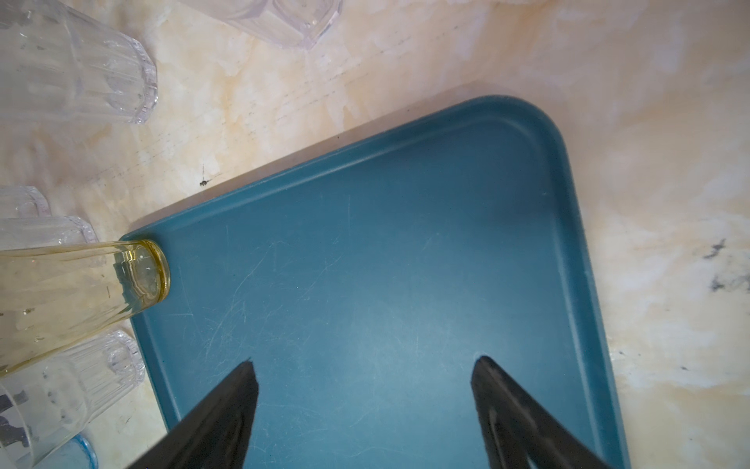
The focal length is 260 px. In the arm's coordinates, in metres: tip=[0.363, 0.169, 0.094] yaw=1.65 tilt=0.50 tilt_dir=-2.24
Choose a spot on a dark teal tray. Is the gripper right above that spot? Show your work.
Dark teal tray: at (399, 259)
Going straight down, the gripper lands at: (414, 295)
Gap right in the picture ≈ -0.009 m
Gap up in the picture ≈ 0.021 m
Picture right, in the arm's axes = (cos(yaw), sin(yaw)) = (cos(1.65), sin(1.65)) = (-0.079, 0.997)
Picture up, in the arm's axes = (-sin(yaw), cos(yaw)) = (-0.997, -0.079)
Move = gap right × picture right + gap up × picture up = -0.009 × (-0.079, 0.997) + 0.021 × (-0.997, -0.079) = (-0.020, -0.011) m
Target = tip + move = (0.363, 0.169) + (-0.020, -0.011) = (0.343, 0.158) m
Distance to move = √((-0.020)² + (-0.011)²) = 0.023 m
Lined up (within 0.02 m)? 0.023 ≥ 0.02, so no
